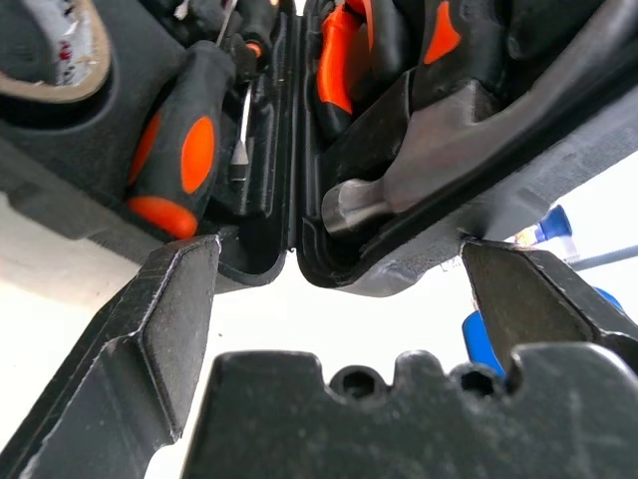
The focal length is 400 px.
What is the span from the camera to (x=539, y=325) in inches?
2.80

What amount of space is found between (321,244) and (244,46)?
0.113 m

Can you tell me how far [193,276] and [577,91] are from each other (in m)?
0.083

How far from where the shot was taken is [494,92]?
3.93 inches

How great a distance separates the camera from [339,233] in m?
0.136

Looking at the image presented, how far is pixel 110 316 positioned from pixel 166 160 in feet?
0.225

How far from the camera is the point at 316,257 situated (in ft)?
0.461

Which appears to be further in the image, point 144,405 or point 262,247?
point 262,247

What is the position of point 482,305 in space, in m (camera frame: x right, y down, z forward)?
(0.040, 0.016, 0.093)

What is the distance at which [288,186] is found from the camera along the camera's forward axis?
164 millimetres

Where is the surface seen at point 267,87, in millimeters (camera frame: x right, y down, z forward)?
(-24, -77, 200)

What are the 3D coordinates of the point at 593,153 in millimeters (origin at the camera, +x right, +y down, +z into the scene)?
(56, -17, 78)

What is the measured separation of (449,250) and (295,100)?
12.9cm

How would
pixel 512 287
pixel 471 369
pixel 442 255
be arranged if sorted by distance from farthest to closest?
pixel 442 255 > pixel 512 287 > pixel 471 369

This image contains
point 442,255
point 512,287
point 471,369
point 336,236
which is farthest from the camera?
point 336,236

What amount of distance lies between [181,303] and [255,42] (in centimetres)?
16.9

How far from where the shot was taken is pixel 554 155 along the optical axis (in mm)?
78

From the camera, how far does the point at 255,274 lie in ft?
0.450

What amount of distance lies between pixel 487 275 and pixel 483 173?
0.078 feet

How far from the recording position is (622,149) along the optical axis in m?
0.077

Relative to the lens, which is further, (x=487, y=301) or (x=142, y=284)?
(x=487, y=301)

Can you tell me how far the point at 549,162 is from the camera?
0.079m
